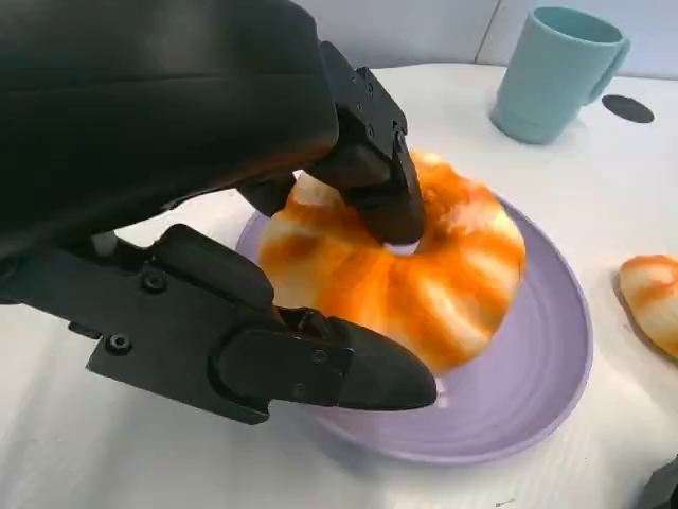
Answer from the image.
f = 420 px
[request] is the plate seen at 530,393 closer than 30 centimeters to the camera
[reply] yes
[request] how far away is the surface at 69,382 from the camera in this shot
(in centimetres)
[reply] about 20.0 centimeters
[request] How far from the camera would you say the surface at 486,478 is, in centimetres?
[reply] about 19.9 centimeters
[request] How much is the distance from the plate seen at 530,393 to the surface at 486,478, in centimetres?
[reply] about 5.0 centimeters
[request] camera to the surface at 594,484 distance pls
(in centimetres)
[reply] about 20.5 centimeters
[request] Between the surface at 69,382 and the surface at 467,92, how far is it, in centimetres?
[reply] about 42.2 centimeters
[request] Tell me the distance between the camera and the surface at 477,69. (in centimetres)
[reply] about 46.7 centimeters
